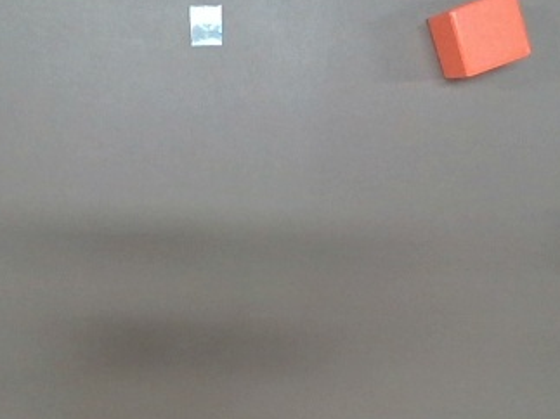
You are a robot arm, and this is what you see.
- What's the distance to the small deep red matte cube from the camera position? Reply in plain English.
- Seen from the camera, the small deep red matte cube lies at a depth of 48 cm.
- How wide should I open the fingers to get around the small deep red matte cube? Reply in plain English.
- A gripper closing on the small deep red matte cube needs an opening of about 6 cm.
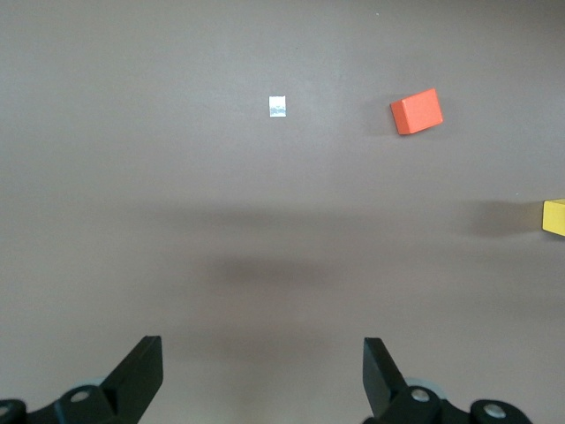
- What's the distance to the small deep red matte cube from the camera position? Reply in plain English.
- Seen from the camera, the small deep red matte cube lies at a depth of 48 cm.
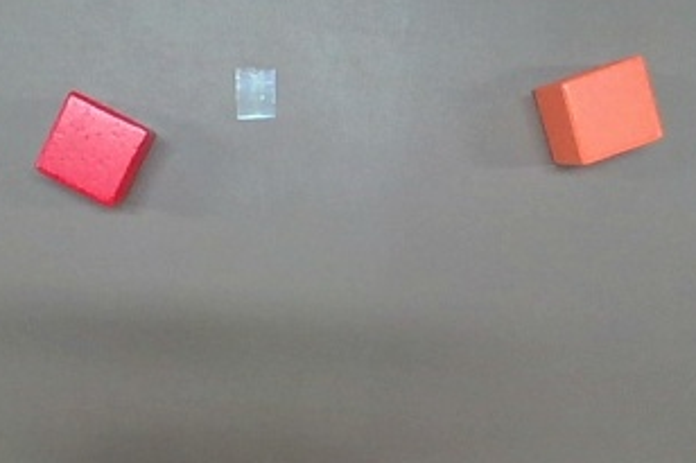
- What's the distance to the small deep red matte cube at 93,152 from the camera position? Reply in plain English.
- Seen from the camera, the small deep red matte cube at 93,152 lies at a depth of 49 cm.
